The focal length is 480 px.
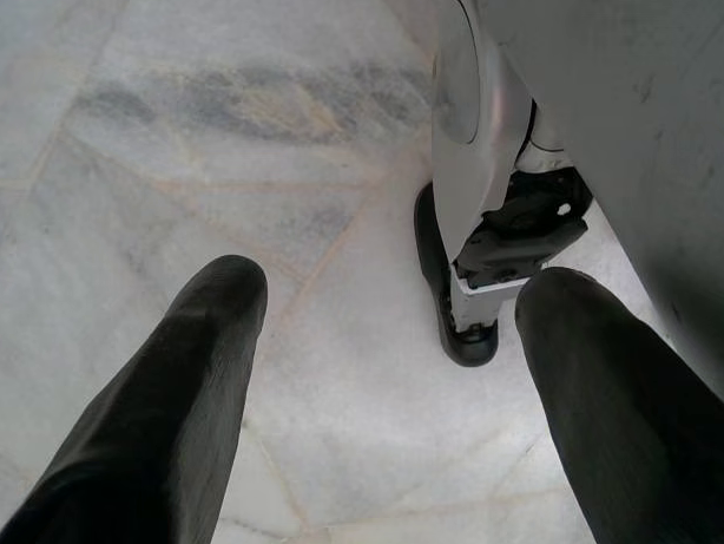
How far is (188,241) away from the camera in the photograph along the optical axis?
530 millimetres

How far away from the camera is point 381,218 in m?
0.519

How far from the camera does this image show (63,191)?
53.2 cm

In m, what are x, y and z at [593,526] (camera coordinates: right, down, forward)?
(0.036, 0.040, 0.075)

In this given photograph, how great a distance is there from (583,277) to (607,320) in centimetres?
1.6

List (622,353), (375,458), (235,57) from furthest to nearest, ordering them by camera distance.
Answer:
(375,458)
(235,57)
(622,353)

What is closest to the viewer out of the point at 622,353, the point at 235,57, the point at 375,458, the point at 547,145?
the point at 622,353

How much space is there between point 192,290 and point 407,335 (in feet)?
1.517

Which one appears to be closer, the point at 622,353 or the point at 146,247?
the point at 622,353

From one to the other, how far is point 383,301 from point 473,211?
0.280 metres

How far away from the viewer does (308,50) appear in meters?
0.495

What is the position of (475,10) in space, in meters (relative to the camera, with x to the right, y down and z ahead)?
(0.043, -0.100, 0.182)

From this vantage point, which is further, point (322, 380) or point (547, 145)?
point (322, 380)

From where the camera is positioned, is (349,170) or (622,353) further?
(349,170)

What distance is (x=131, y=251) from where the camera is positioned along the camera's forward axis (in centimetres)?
53.6

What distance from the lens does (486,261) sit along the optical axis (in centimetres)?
30.6

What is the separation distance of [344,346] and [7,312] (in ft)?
1.303

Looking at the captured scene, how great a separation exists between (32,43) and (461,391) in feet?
1.976

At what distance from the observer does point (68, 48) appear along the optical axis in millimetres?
508

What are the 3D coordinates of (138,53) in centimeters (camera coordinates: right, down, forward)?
(-23.7, -23.2, 50.5)

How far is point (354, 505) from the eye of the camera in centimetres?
56.4

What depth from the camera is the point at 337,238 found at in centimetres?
52.3

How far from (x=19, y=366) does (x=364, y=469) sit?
1.401ft
